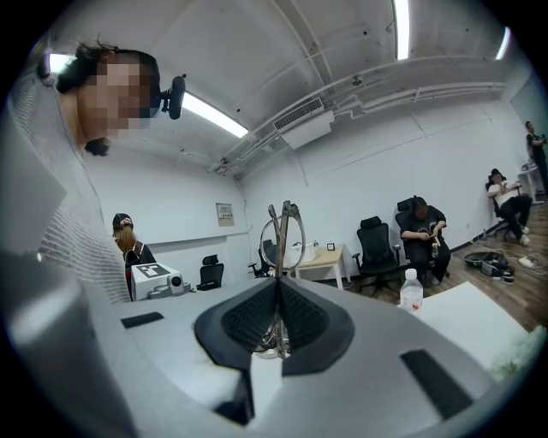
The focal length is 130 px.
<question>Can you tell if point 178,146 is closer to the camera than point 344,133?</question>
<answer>yes</answer>
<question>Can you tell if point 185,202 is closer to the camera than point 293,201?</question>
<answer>yes</answer>
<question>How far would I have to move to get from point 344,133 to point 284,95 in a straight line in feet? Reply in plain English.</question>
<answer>~4.4 ft</answer>
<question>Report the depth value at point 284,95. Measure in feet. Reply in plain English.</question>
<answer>I'd say 5.7 ft.</answer>
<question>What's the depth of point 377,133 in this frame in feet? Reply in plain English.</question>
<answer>That's 5.9 ft.</answer>
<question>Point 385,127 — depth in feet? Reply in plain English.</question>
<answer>Its depth is about 5.6 ft.</answer>
